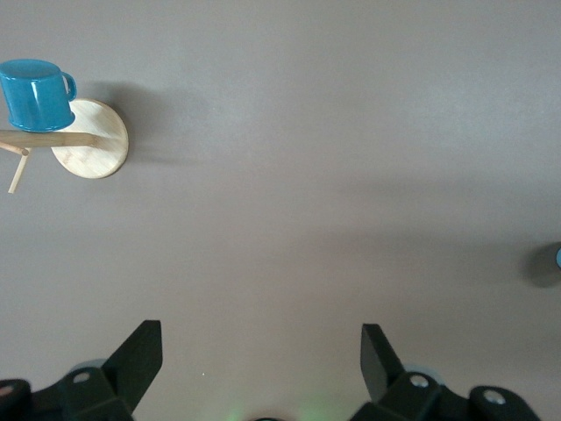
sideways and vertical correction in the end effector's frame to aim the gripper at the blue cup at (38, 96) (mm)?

292 to the left, 184 up

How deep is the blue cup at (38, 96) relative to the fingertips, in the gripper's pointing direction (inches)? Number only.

10.5

